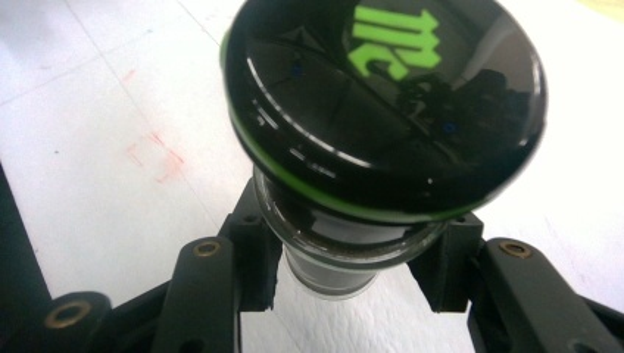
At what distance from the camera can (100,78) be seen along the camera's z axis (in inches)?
11.25

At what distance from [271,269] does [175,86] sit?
249mm

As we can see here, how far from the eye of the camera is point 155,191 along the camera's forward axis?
0.770 feet

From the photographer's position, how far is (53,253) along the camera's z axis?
0.710ft

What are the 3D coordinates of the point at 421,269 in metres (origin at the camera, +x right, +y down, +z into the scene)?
(0.029, 0.025, 0.085)

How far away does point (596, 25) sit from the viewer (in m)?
0.296

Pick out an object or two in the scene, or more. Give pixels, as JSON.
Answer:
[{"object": "glossy black lid", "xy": [383, 103]}]

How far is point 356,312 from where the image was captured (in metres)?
0.194

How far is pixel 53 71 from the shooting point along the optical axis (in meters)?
0.291

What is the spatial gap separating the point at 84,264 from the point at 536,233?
30.2 centimetres

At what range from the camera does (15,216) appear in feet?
0.749

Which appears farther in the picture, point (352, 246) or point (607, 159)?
point (607, 159)

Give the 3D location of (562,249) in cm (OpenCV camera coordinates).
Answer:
(16.3, 4.8, 20.6)

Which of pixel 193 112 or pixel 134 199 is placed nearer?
pixel 134 199

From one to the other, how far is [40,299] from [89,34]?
0.247 meters

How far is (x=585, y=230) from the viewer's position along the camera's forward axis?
21.2 centimetres

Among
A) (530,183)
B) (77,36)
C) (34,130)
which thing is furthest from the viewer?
(77,36)

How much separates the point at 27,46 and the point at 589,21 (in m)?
0.533
